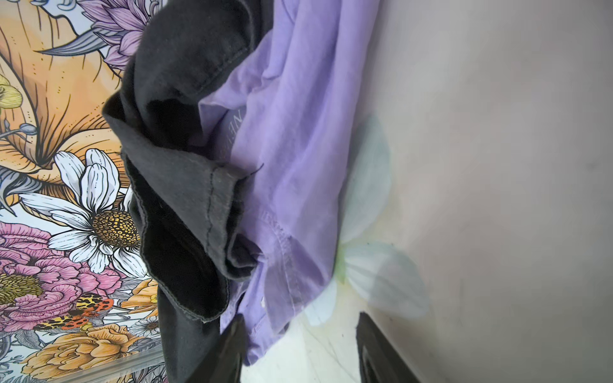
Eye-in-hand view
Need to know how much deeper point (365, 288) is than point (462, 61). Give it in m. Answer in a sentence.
The extra depth of point (365, 288) over point (462, 61) is 0.031 m.
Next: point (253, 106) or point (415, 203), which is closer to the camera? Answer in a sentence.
Point (253, 106) and point (415, 203) differ in depth, and the closer of them is point (415, 203).
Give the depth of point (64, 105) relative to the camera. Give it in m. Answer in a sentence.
Looking through the camera, point (64, 105) is about 0.280 m away.
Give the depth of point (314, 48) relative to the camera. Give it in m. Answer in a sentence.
Relative to the camera, point (314, 48) sits at a depth of 0.096 m.
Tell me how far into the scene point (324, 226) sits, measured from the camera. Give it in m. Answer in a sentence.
Point (324, 226) sits 0.111 m from the camera.
